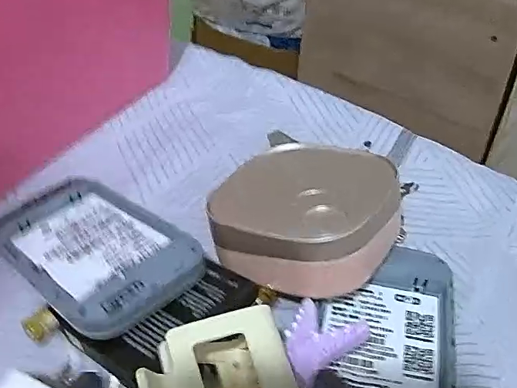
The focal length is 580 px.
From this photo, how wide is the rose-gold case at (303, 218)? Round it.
Side to side, the width of the rose-gold case at (303, 218) is about 8 cm.
